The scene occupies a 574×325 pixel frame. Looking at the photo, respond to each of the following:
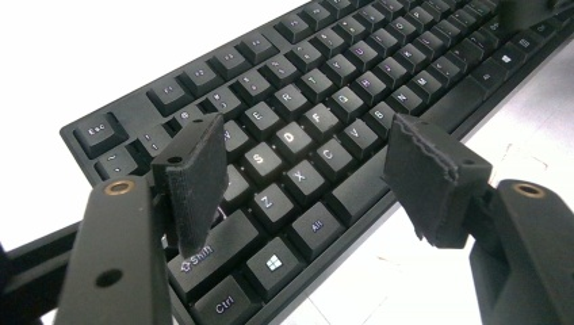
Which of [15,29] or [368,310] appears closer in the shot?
[368,310]

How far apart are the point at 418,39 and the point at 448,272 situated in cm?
13.6

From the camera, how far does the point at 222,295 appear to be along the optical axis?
0.11 m

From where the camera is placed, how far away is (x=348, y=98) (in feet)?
0.51

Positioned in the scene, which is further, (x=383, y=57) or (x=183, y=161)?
(x=383, y=57)

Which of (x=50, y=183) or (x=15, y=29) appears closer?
(x=50, y=183)

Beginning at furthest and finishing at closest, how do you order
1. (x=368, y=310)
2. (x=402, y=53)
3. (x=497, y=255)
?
(x=402, y=53), (x=368, y=310), (x=497, y=255)

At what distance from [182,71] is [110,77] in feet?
0.16

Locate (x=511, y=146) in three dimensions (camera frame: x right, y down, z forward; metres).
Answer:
(0.134, -0.009, 0.173)

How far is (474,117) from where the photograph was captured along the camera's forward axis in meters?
0.16

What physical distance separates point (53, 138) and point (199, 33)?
4.24 inches

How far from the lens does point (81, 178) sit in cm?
14.5

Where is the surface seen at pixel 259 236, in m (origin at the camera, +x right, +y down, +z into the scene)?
(-0.011, 0.031, 0.122)

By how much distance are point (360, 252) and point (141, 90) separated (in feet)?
0.45

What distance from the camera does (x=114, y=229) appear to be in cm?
6.1

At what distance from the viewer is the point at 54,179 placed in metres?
0.14

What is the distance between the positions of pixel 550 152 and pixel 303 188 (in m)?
0.16

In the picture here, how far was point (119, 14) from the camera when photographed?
199mm

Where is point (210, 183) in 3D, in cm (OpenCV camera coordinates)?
(-2.4, 0.7, 9.3)

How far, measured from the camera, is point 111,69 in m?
0.17

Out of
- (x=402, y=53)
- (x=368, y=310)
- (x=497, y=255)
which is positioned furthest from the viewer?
(x=402, y=53)

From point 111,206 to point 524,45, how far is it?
25.0 centimetres

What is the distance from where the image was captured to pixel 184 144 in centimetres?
8.5
